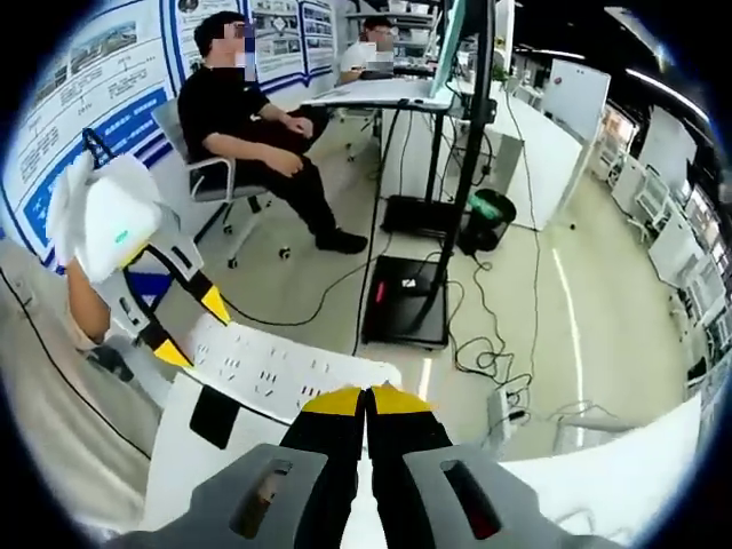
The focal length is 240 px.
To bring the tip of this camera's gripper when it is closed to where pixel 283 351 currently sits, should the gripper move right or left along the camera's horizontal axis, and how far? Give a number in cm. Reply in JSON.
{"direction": "left", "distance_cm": 8.8}

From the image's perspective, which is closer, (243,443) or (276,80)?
(243,443)

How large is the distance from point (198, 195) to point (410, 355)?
1229mm

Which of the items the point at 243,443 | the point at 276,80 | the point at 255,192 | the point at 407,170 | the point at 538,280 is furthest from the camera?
the point at 276,80

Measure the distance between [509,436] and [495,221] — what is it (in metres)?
1.013

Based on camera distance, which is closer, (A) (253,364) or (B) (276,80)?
(A) (253,364)

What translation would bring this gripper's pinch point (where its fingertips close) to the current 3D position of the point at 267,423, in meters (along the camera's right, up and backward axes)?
(-0.100, -0.076, -0.048)

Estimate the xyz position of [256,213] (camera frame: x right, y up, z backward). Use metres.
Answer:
(-0.766, 0.460, -1.544)

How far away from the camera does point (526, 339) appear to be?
0.950 m

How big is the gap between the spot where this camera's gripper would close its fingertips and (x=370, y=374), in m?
0.073

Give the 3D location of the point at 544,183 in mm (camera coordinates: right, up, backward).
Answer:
(1122, 592, -1111)

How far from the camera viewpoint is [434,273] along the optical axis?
1.104 metres

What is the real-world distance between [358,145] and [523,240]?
5.941 ft

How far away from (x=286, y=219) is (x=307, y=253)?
376 mm

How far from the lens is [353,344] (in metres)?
1.003

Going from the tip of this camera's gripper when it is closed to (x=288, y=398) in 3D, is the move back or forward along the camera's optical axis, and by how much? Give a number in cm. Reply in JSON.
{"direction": "forward", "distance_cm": 5.1}

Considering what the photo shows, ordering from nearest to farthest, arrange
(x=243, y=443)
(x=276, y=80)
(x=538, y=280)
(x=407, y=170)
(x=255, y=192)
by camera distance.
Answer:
(x=243, y=443)
(x=255, y=192)
(x=538, y=280)
(x=407, y=170)
(x=276, y=80)

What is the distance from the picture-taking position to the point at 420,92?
0.351 metres

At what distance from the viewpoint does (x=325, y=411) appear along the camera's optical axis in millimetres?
83

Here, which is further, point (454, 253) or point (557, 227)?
point (557, 227)

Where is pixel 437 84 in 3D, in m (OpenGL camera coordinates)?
(0.129, 0.348, -0.313)

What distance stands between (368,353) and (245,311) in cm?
64.9

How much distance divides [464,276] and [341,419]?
1.228 metres

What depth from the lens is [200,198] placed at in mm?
922

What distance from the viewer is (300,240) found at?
54.33 inches

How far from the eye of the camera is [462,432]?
73.8 cm

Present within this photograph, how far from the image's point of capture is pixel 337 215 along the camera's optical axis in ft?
5.035
